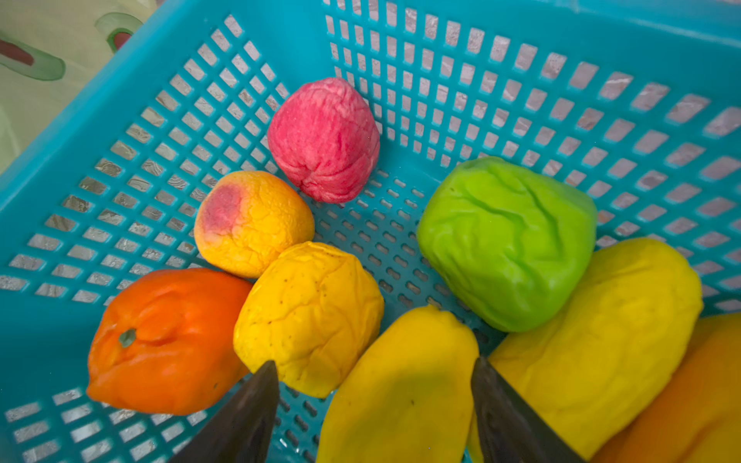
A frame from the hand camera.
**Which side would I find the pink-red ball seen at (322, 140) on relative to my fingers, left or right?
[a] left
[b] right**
[a] left

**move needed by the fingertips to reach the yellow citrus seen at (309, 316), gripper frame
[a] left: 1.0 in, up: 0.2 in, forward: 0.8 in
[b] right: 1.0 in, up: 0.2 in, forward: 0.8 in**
[a] left: 1.0 in, up: 0.2 in, forward: 0.8 in

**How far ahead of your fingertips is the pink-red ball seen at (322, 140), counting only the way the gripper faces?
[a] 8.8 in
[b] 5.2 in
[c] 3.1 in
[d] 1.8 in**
[c] 3.1 in

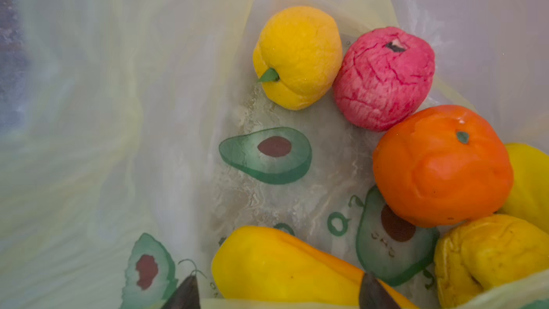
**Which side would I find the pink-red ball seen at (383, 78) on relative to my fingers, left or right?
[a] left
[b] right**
[b] right

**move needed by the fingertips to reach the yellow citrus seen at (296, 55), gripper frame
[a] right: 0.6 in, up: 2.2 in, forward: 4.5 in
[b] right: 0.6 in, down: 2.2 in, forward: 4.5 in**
[a] right: 0.6 in, up: 2.2 in, forward: 4.5 in

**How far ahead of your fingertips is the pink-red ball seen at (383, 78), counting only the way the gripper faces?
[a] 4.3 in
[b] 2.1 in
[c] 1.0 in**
[a] 4.3 in

